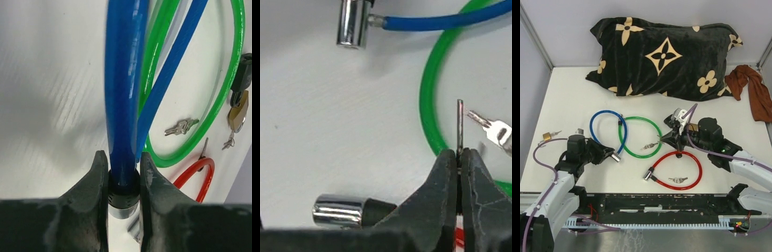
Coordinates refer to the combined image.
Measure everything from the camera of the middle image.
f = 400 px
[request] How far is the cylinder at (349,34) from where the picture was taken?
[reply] About 34.8 centimetres.
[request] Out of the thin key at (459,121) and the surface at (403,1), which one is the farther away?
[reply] The surface at (403,1).
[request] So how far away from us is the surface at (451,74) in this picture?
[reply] About 34.9 centimetres.
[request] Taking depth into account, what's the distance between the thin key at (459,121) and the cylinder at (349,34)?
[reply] About 11.8 centimetres.
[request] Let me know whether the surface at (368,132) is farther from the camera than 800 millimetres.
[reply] Nope.
